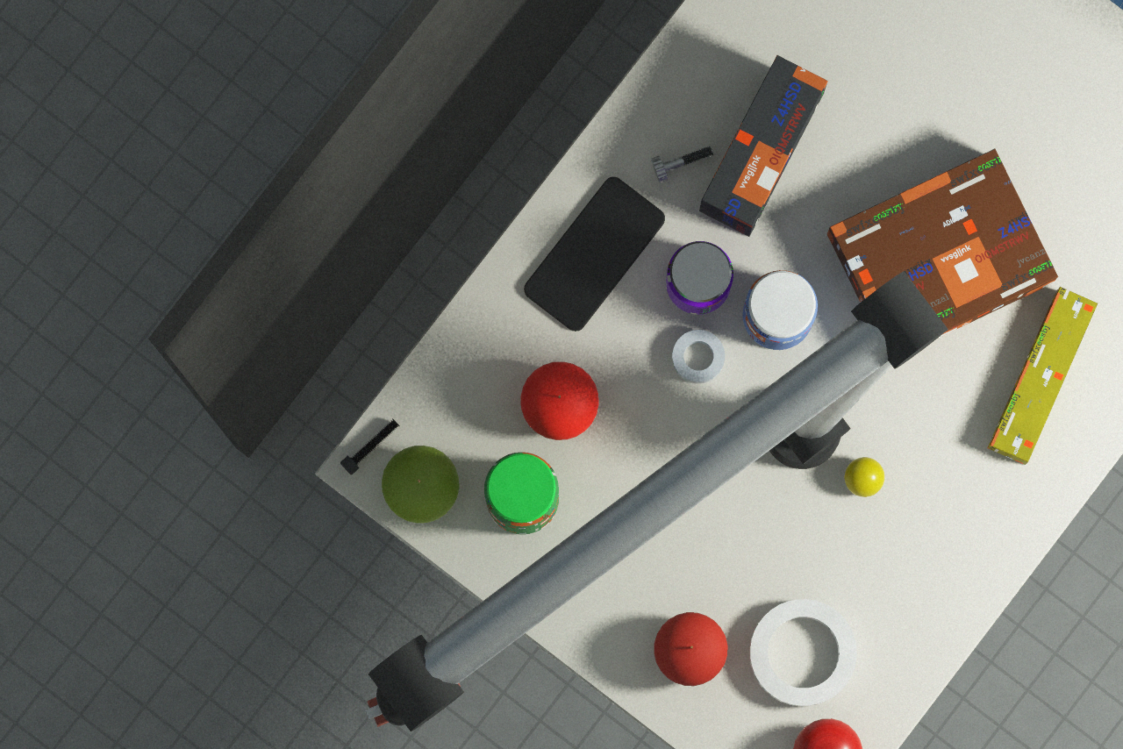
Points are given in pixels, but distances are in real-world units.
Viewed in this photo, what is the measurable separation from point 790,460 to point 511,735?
2.912 feet

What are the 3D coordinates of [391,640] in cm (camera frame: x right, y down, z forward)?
(-20.8, 32.6, 573.8)

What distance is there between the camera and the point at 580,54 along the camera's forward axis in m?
5.813

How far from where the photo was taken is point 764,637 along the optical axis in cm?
496.0

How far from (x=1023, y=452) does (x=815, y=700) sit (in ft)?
1.127

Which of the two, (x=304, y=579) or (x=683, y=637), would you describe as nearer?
(x=683, y=637)

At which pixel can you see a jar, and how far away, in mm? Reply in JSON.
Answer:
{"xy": [699, 277], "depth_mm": 4928}

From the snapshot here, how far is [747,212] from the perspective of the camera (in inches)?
194.59

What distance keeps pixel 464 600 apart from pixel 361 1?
756mm

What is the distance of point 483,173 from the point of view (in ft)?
19.021

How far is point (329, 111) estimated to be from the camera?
458.6cm

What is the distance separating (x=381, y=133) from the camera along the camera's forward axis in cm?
486.9

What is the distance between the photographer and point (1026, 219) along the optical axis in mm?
4969

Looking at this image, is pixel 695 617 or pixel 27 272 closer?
pixel 695 617

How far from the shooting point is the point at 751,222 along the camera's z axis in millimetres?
4942

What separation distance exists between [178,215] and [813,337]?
108.6cm

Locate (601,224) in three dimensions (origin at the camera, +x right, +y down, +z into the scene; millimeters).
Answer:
(43, -161, 5022)
